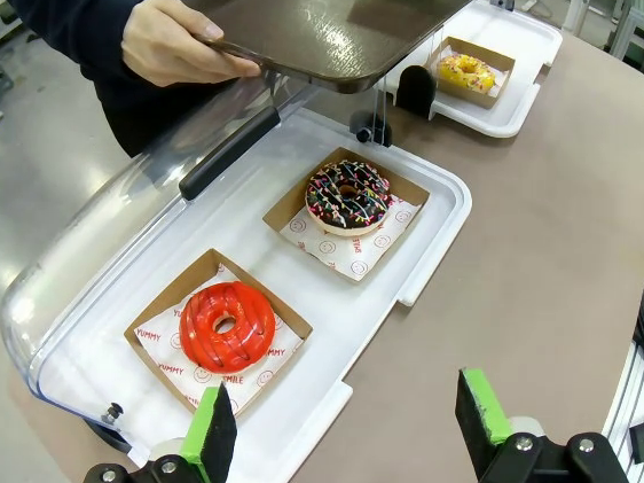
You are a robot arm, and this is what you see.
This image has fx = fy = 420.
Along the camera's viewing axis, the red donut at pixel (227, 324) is 384 millimeters out.
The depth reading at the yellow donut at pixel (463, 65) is 602 millimeters.
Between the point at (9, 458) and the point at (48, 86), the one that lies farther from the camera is the point at (48, 86).
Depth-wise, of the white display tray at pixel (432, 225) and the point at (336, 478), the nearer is the point at (336, 478).
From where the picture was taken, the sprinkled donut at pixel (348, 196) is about 451 millimeters away.
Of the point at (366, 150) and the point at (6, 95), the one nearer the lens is the point at (366, 150).
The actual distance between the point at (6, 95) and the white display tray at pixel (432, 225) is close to 3293 millimeters.
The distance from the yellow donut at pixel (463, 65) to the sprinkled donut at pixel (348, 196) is 342 millimeters.
